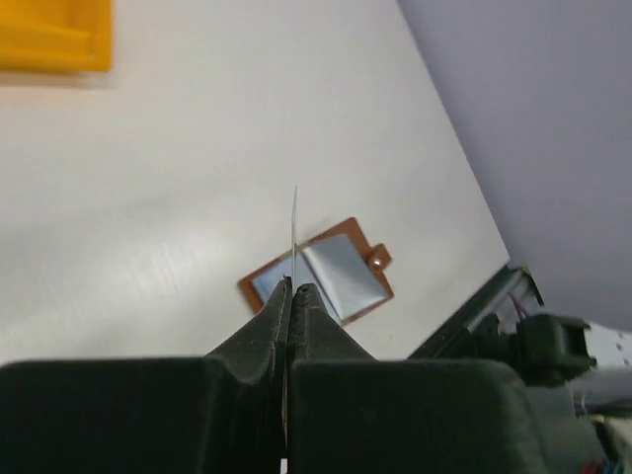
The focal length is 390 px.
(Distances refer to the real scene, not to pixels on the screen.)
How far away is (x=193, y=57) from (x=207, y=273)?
0.232 meters

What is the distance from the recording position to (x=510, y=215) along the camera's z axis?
791 mm

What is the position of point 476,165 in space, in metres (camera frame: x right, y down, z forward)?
(0.331, -0.160, 0.807)

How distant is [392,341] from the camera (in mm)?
482

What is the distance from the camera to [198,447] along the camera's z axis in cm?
3.4

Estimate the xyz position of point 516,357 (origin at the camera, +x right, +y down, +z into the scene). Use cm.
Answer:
(26.3, 15.4, 50.9)

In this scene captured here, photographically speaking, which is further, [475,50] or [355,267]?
[475,50]

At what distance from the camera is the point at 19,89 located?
0.289 meters

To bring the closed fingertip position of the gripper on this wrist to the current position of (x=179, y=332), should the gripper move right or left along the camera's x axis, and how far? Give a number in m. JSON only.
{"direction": "left", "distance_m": 0.108}

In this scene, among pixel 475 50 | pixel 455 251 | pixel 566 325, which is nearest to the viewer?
pixel 566 325

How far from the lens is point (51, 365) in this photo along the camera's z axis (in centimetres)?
3.4

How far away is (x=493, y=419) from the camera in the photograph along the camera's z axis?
0.031m

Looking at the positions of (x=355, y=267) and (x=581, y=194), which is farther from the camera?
(x=581, y=194)

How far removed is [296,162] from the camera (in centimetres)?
46.2

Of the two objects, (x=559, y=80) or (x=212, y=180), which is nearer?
(x=212, y=180)

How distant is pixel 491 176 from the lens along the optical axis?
2.600ft

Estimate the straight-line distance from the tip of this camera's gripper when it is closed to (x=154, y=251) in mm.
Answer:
216

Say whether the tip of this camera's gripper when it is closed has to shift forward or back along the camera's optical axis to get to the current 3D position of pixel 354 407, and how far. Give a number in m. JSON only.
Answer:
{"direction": "back", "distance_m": 0.118}

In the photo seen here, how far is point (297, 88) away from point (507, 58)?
18.12 inches

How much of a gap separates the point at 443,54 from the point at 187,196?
26.47 inches

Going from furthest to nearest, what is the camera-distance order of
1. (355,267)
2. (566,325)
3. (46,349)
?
(566,325) → (355,267) → (46,349)

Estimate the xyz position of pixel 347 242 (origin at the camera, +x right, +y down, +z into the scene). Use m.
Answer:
(0.030, 0.001, 0.404)

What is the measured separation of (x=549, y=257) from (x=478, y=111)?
326 millimetres

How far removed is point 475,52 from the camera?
75.1 centimetres

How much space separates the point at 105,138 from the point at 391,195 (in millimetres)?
382

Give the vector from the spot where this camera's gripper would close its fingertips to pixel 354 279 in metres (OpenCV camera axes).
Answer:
(0.044, 0.022, 0.265)

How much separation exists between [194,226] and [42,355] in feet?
0.490
